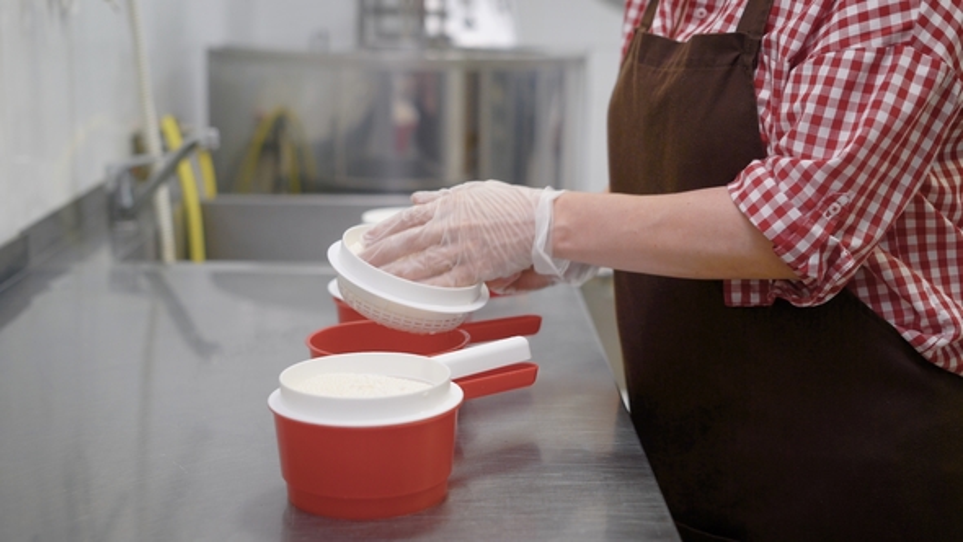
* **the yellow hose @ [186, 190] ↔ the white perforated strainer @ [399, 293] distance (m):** 1.16
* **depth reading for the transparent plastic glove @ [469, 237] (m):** 1.44
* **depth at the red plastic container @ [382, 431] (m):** 1.18
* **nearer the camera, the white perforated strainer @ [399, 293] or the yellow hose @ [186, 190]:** white perforated strainer
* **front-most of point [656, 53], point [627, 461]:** point [627, 461]
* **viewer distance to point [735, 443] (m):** 1.55
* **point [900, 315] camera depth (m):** 1.46
